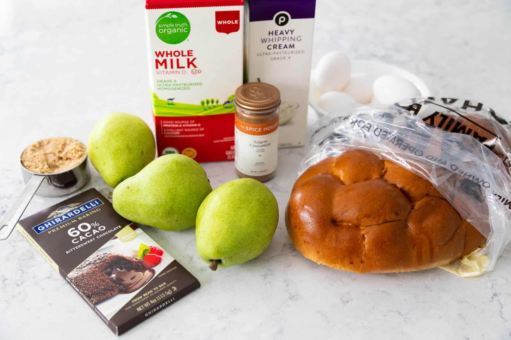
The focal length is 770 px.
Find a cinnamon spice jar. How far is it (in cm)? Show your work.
Pixel: (256, 130)
Edge pixels: (255, 178), (257, 82)
Size in pixels = sqrt((257 - 255)^2 + (178 - 82)^2) = 96 px
Physical size: about 10.9 cm
Depth = focal length * physical size / size in pixels = 770 * 10.9 / 96 = 87.4 cm
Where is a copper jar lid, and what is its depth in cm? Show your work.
Pixel: (257, 97)
Edge pixels: (234, 97), (280, 97)
Size in pixels = 280 - 234 = 46 px
Physical size: about 5.1 cm
Depth = focal length * physical size / size in pixels = 770 * 5.1 / 46 = 85.4 cm
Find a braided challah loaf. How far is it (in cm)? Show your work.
Pixel: (374, 218)
Edge pixels: (290, 199), (485, 240)
Size in pixels = sqrt((485 - 290)^2 + (240 - 199)^2) = 199 px
Physical size: about 20.4 cm
Depth = focal length * physical size / size in pixels = 770 * 20.4 / 199 = 78.9 cm
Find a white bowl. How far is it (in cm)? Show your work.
Pixel: (372, 71)
Edge pixels: (309, 89), (415, 74)
Size in pixels = sqrt((415 - 309)^2 + (89 - 74)^2) = 107 px
Physical size: about 14.6 cm
Depth = focal length * physical size / size in pixels = 770 * 14.6 / 107 = 105.1 cm
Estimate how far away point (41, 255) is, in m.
0.826
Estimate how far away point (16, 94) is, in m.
1.043
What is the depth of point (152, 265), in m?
0.796
